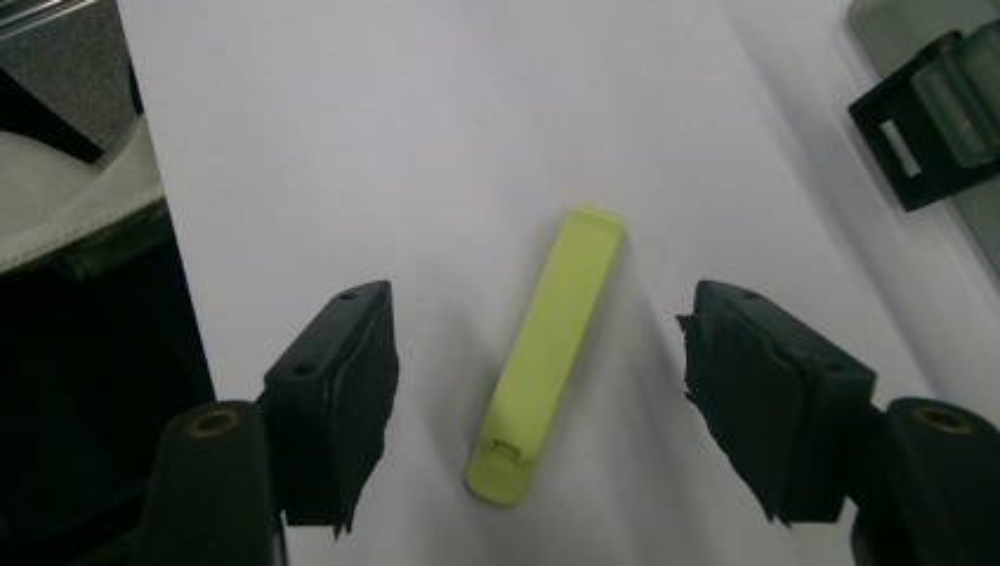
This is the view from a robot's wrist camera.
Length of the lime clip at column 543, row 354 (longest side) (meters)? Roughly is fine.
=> Maybe 0.07 meters.
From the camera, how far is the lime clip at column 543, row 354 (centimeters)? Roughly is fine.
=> Approximately 11 centimeters.
